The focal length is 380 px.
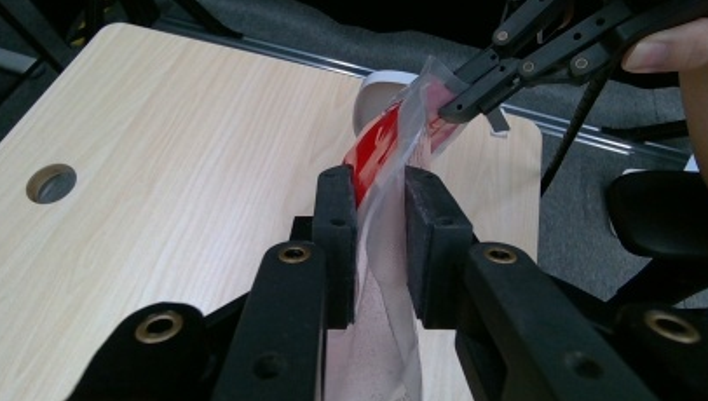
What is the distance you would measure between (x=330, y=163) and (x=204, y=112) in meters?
0.167

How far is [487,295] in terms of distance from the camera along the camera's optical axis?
0.067 m

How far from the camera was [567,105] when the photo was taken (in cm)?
131.1

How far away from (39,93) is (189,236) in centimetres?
123.0

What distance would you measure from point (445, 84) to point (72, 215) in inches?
15.42

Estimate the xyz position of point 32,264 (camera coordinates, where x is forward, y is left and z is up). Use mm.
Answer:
(357, 308, -61)

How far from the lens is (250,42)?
1327 mm

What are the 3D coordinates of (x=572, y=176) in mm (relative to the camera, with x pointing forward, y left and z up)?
(1184, -684, 74)

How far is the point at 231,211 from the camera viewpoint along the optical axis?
0.394m

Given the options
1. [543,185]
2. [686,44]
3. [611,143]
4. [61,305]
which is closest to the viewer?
[686,44]

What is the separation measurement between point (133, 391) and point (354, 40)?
144.5 cm

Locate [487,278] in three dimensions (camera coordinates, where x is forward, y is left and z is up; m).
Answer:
(0.069, -0.024, -0.014)

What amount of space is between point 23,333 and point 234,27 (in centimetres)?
128.2

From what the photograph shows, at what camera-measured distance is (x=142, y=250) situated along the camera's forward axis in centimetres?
37.0

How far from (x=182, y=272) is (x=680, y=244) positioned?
458 millimetres

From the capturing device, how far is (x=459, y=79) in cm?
19.4

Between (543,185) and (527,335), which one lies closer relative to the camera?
(527,335)

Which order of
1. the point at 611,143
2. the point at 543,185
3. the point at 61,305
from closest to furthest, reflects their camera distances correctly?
1. the point at 61,305
2. the point at 543,185
3. the point at 611,143

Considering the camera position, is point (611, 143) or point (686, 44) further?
point (611, 143)

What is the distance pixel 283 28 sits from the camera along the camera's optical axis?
1369 mm

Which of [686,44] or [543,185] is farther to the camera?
[543,185]

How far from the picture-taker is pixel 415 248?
91 mm

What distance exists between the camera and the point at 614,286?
1.038 metres
